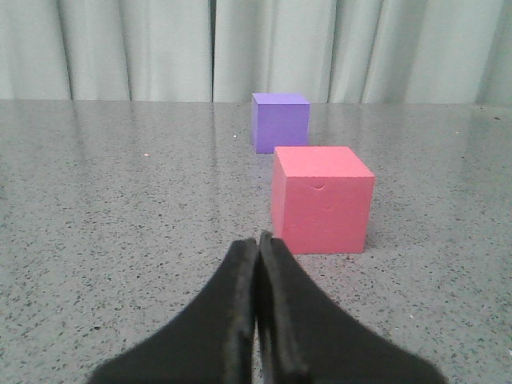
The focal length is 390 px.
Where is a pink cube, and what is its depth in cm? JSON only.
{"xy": [322, 184], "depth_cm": 25.4}
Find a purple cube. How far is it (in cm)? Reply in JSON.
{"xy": [280, 114], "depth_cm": 44.5}
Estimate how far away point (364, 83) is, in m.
0.73
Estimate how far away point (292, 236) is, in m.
0.27
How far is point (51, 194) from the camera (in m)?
0.35
